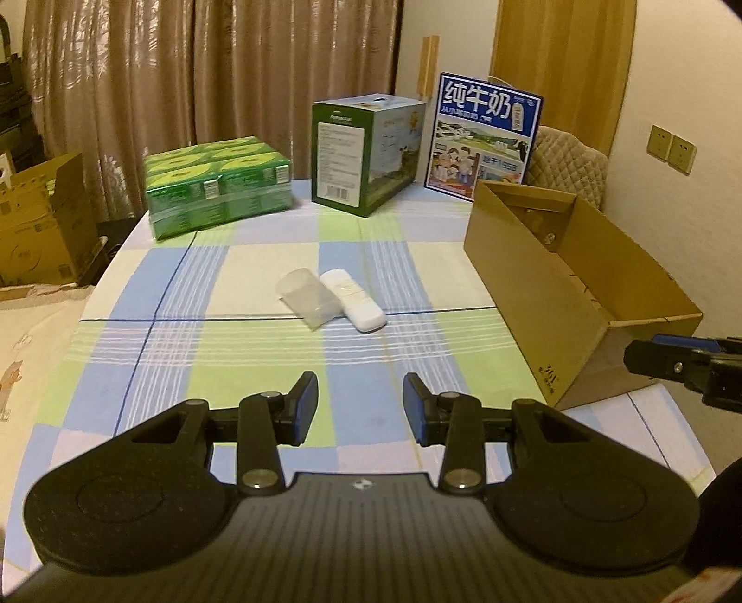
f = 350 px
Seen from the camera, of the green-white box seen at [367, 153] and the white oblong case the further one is the green-white box.
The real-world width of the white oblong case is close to 3.8 cm.
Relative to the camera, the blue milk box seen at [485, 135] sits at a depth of 64.5 cm.
